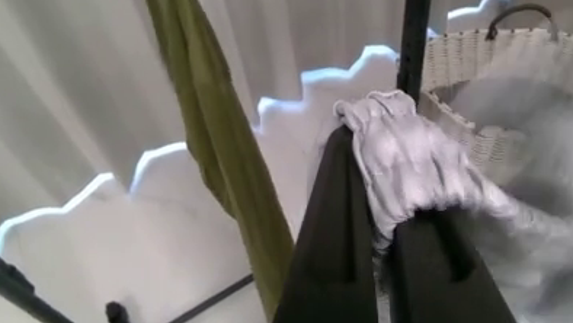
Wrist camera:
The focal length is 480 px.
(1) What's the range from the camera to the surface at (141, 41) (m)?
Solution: around 1.183 m
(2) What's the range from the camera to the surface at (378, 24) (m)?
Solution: around 1.564 m
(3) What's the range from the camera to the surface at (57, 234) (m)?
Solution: around 1.341 m
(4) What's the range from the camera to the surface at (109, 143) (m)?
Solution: around 1.311 m
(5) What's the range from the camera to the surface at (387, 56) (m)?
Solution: around 1.634 m
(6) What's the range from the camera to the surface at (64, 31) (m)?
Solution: around 1.085 m
